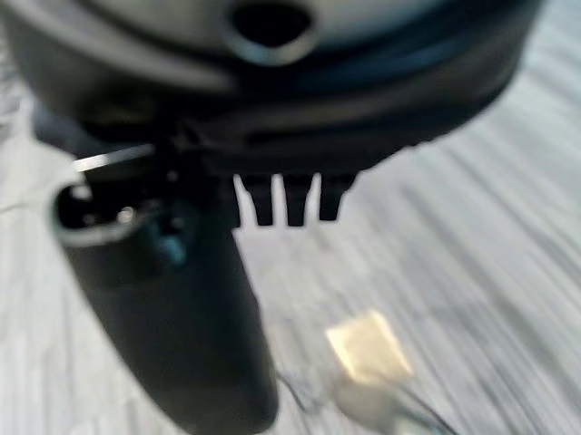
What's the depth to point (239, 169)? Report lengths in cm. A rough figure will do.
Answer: 7 centimeters
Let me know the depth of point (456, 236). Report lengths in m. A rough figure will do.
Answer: 0.67 meters
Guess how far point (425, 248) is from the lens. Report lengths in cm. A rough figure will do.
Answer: 67 centimeters
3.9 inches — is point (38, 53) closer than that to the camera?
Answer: yes
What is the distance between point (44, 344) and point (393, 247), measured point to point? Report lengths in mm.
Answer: 1138 millimeters
